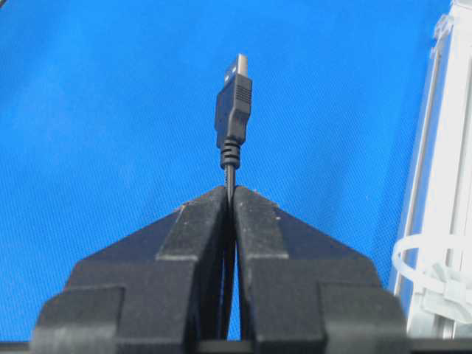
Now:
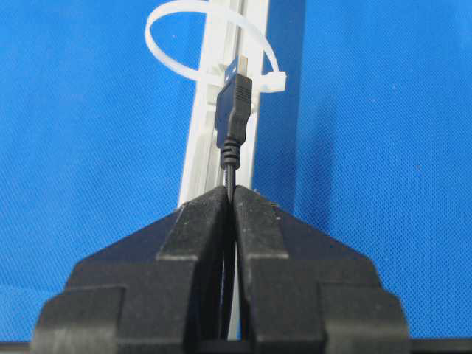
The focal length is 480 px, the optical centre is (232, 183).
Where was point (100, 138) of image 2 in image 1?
hidden
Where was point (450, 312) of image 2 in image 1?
out of view
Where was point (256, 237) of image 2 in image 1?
on the gripper
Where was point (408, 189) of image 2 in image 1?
out of view
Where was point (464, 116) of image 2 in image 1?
out of view
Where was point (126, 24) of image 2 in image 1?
[317, 177]
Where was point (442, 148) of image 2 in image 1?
out of view
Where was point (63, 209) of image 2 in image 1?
out of view
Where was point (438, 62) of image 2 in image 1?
out of view
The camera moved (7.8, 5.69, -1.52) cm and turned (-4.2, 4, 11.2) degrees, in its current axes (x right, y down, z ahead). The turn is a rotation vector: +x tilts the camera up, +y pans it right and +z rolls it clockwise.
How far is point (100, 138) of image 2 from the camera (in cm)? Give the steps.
Same point in image 1: hidden, so can't triangulate
Depth by eye ≈ 22.7 cm
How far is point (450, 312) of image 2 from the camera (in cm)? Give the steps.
Same point in image 1: out of view, so can't triangulate
Depth by eye ≈ 21.0 cm
